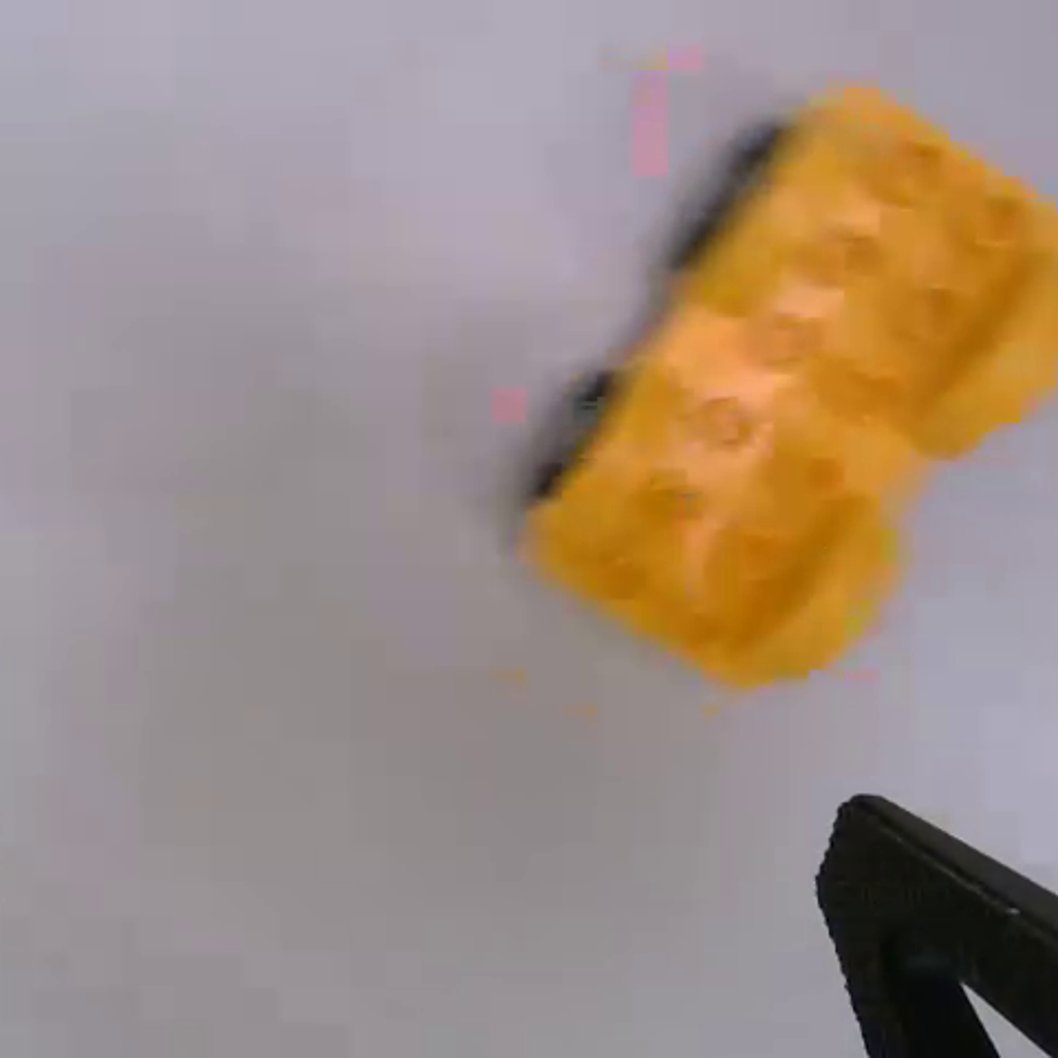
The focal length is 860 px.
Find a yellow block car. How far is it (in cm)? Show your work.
Position in the image: (783, 395)
Edge pixels: (651, 640), (968, 155)
Apparent size = sqrt((968 - 651)^2 + (640 - 155)^2) = 579 px
Actual size ≈ 9.6 cm
Distance = focal length * actual size / apparent size = 860 * 9.6 / 579 = 14.3 cm
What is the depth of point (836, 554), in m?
0.15
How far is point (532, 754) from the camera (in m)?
0.19
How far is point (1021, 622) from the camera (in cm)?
17.3
